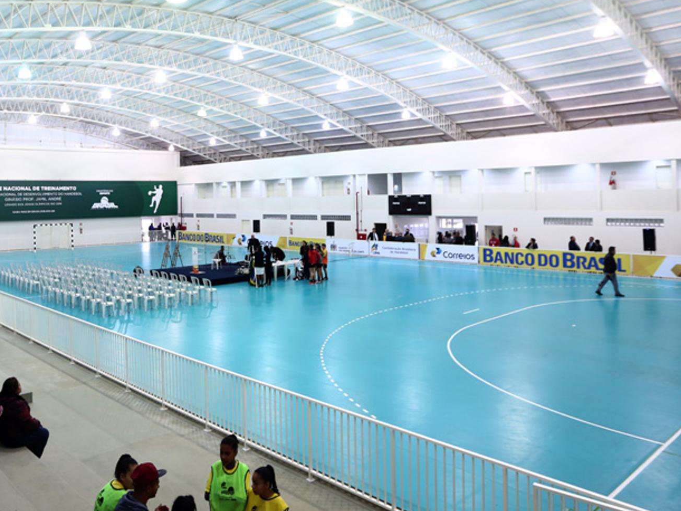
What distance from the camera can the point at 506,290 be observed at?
23516 millimetres

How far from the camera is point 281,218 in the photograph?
162 ft

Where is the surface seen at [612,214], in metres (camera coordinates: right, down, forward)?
(13.59, -2.03, 31.07)

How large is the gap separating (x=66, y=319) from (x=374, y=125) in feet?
113

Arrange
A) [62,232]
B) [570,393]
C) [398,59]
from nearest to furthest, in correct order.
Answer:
[570,393], [398,59], [62,232]

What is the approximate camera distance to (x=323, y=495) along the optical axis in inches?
274

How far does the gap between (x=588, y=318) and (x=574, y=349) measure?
13.2 feet

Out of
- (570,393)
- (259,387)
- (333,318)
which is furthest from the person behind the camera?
(333,318)

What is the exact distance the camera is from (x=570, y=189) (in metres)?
34.0

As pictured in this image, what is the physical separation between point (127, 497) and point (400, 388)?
7.19 meters

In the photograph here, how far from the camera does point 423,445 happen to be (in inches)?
360

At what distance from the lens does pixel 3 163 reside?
162 ft

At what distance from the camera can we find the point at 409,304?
20.7 meters

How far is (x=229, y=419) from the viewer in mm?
9464

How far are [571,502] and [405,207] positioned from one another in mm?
33317

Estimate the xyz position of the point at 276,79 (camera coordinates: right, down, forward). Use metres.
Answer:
(-3.99, -10.98, 39.45)

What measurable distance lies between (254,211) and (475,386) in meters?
41.9

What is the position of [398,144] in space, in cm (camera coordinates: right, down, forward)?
(439, -843, 4774)

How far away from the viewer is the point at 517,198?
35.3 meters

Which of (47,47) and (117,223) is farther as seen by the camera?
(117,223)

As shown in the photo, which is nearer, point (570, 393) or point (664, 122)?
point (570, 393)

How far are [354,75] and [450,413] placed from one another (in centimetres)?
2778

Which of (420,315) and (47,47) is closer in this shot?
(420,315)
